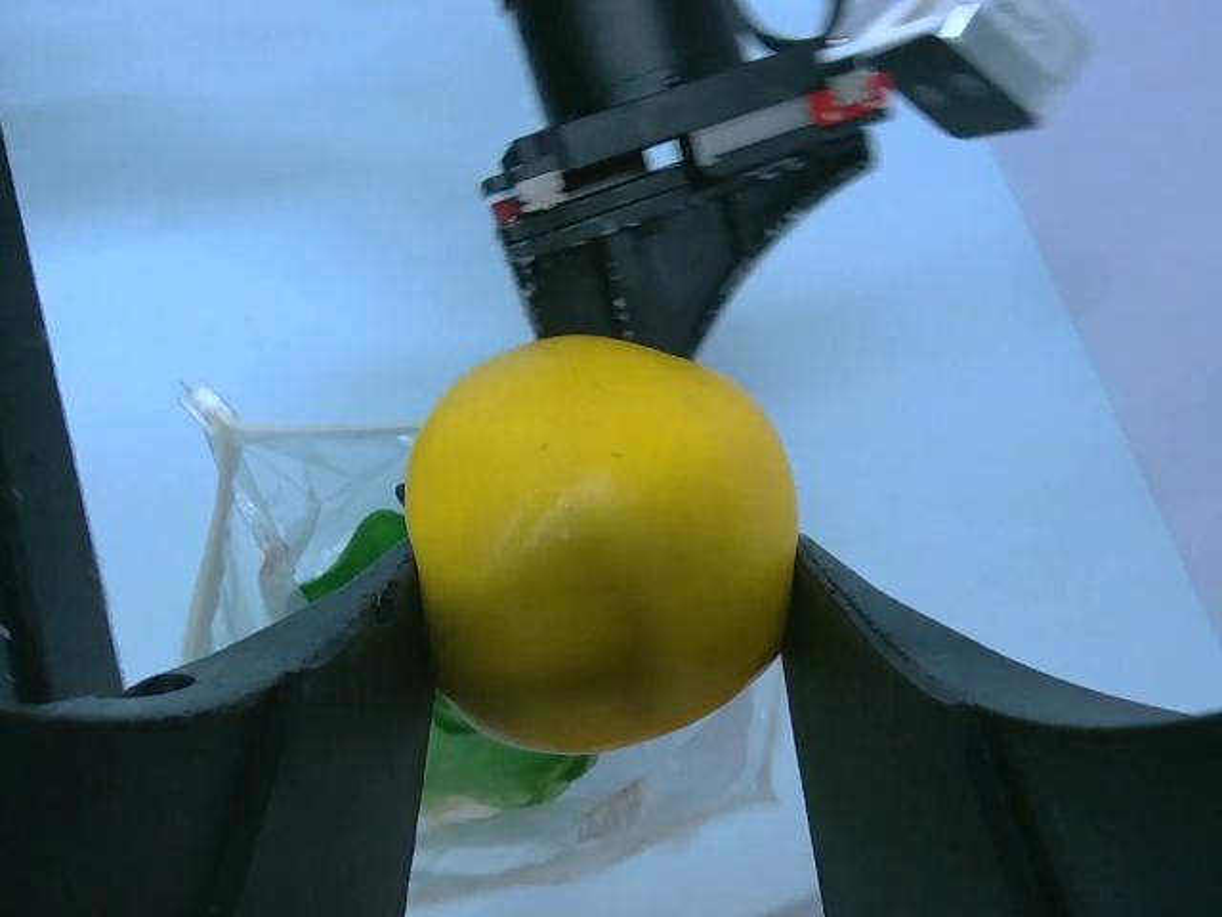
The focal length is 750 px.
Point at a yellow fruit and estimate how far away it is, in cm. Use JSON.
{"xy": [604, 501], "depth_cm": 10.5}
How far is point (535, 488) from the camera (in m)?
0.106
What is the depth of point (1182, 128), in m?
0.481
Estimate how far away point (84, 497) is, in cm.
38.2
